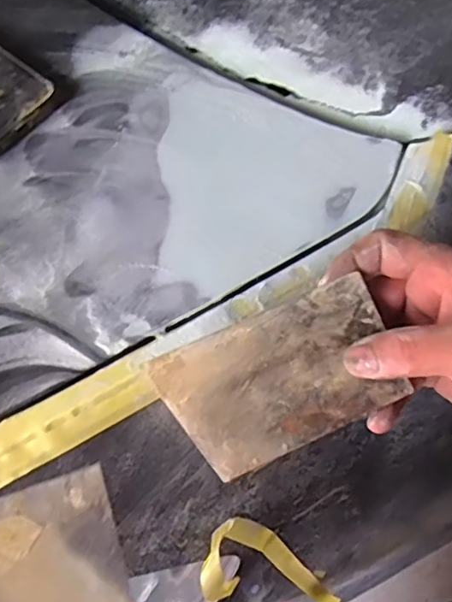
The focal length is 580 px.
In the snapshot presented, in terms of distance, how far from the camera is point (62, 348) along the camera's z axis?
0.347 m

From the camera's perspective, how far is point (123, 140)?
39.4 centimetres

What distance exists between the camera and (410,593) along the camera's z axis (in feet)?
4.386

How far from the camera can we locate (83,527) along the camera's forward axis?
0.949 feet

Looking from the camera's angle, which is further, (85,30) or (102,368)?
(85,30)

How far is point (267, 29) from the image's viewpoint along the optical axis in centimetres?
42.3

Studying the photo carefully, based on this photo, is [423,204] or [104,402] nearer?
[104,402]

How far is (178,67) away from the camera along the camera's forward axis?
1.362ft

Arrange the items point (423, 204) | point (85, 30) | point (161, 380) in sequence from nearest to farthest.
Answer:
1. point (161, 380)
2. point (423, 204)
3. point (85, 30)

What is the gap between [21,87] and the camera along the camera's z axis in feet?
1.307

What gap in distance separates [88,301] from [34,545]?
0.137m

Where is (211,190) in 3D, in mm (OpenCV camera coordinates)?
(-10, -73, 376)

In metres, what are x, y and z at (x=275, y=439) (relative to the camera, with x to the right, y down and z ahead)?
(0.026, 0.074, 0.309)

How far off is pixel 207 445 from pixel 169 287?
4.00 inches

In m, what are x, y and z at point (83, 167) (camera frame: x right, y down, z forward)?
(-0.095, -0.090, 0.387)

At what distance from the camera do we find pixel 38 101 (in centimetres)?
39.4

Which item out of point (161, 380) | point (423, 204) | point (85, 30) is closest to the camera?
point (161, 380)

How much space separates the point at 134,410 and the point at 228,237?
0.397 feet

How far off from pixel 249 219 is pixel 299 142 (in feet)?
0.220

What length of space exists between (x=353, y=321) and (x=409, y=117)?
17.3cm

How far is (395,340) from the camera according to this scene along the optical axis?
11.71 inches

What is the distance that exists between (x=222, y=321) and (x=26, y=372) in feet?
0.387
